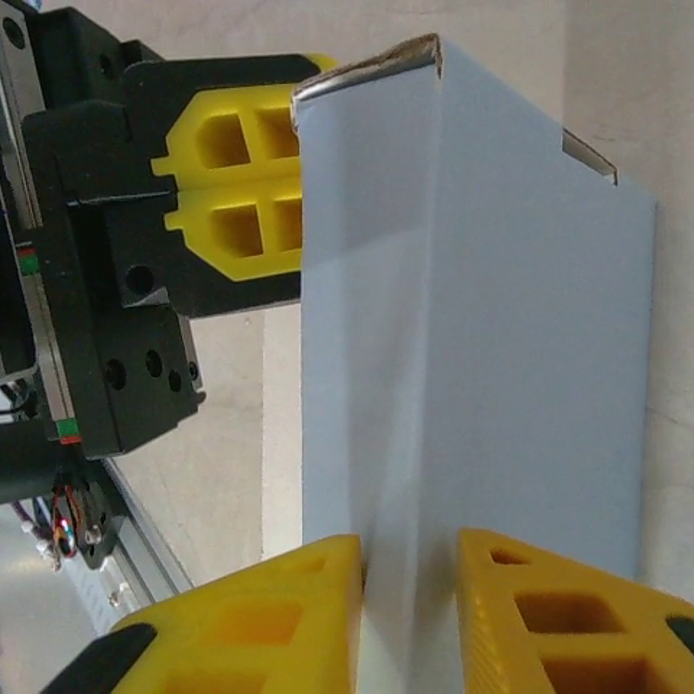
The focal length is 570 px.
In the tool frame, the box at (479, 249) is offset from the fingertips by 0.012 m to the right, 0.044 m up and 0.031 m forward.
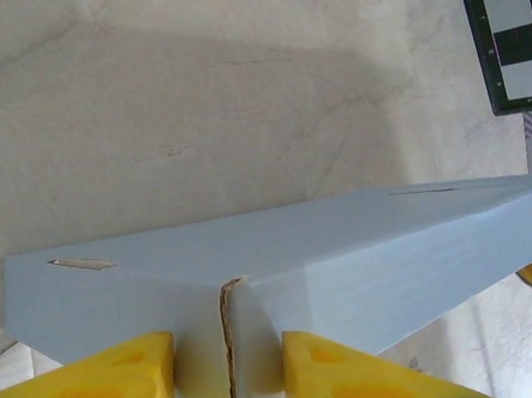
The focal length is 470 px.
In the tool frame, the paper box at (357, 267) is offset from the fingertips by 0.032 m to the right, 0.005 m up and 0.023 m forward.
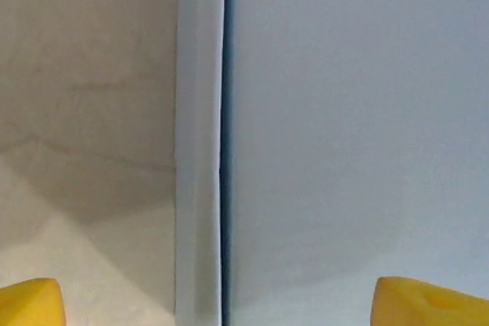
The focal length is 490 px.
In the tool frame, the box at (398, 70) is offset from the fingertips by 0.047 m to the right, 0.029 m up and 0.051 m forward.
